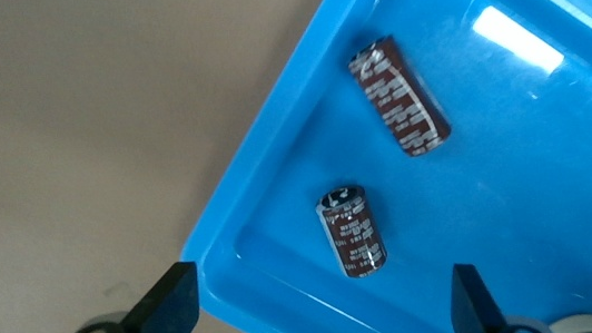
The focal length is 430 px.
Question: What move do the gripper fingers need, in their own frame, to reach the brown capacitor near 394,90, in mm? Leave out the unit. Use signs: + is right and up and forward.
Answer: (31, 74, 59)

Question: What move do the gripper fingers need, in their own frame, to reach the dark cylindrical electrolytic capacitor near 344,211, in mm? Leave out the unit. Positive means right and up and forward.
Answer: (6, 8, 75)

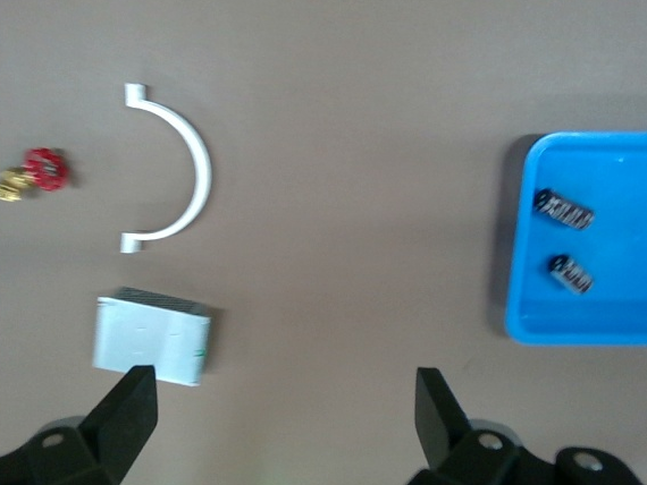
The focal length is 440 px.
Question: What move do the gripper fingers need, in their own frame, to reach the white curved strip, in mm? Leave out the unit. Positive means right and up and forward.
Answer: (-207, 10, 362)

